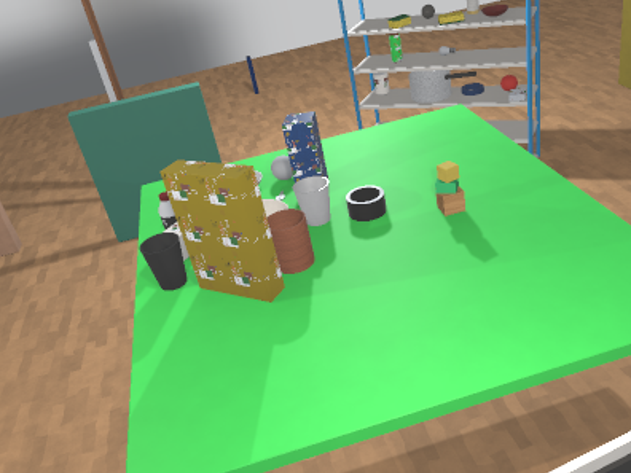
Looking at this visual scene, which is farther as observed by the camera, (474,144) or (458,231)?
(474,144)

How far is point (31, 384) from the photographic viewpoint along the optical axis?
2.385 m

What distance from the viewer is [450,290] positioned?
4.109ft

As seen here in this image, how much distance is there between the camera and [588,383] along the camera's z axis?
6.149 ft

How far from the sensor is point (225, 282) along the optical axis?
137.4 centimetres

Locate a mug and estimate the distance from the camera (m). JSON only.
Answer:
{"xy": [292, 241], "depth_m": 1.371}

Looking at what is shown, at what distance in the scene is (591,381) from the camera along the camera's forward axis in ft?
6.158

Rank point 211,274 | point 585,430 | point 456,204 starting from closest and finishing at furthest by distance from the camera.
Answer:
1. point 211,274
2. point 456,204
3. point 585,430

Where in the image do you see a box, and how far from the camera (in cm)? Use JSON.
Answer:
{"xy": [305, 145], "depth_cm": 164.5}

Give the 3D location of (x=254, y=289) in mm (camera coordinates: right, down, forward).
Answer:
(-127, 109, 1337)

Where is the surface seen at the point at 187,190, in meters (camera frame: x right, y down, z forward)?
(-0.252, -0.091, 1.277)

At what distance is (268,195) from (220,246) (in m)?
0.480

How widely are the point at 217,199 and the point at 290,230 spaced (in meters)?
0.185

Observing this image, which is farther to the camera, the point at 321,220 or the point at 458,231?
the point at 321,220

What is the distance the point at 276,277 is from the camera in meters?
1.339

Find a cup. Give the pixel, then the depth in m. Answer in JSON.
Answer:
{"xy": [314, 201], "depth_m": 1.529}

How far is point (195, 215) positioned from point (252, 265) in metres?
0.153

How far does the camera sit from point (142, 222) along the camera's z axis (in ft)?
5.821

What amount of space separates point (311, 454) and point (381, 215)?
698 mm

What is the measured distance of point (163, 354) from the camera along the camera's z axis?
1.254 m
